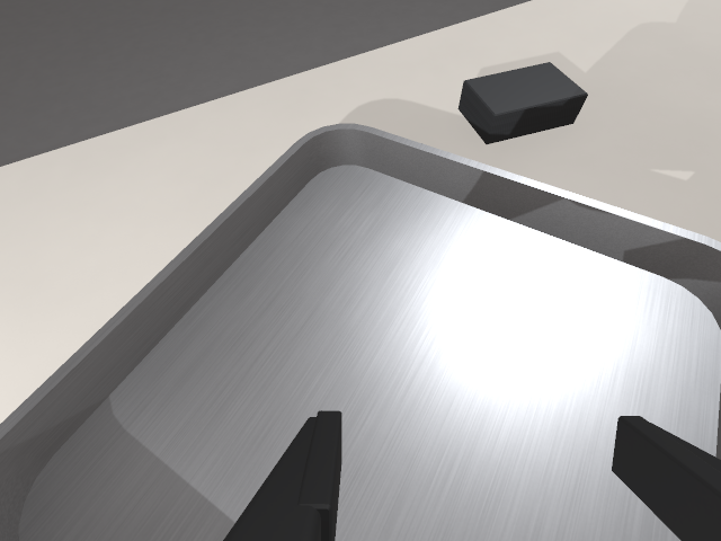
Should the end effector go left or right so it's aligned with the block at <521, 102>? Looks like right.
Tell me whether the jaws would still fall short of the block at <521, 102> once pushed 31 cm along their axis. No
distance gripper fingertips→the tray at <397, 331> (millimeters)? I estimate 69 mm.
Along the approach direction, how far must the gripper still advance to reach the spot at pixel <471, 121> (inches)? 6.5 in from the fingertips.
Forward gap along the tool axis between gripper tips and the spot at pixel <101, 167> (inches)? 6.1 in from the fingertips.
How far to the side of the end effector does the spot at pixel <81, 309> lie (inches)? Close to 6.7 in left.
